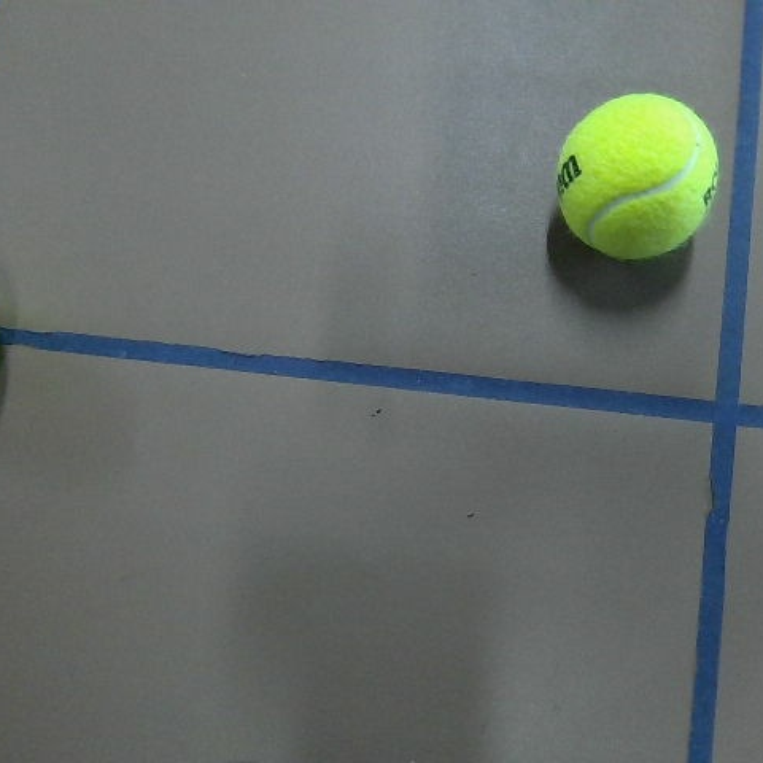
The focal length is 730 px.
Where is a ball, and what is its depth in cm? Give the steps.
Location: (636, 166)
Edge pixels: (637, 94), (637, 258)
Span in the image = 258 − 94 = 164 px
True span ≈ 6.6 cm
Depth = focal length × true span ÷ span in the image = 730 × 6.6 ÷ 164 = 29.4 cm
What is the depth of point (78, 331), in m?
0.371
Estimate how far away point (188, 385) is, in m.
0.362
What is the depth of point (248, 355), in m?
0.361
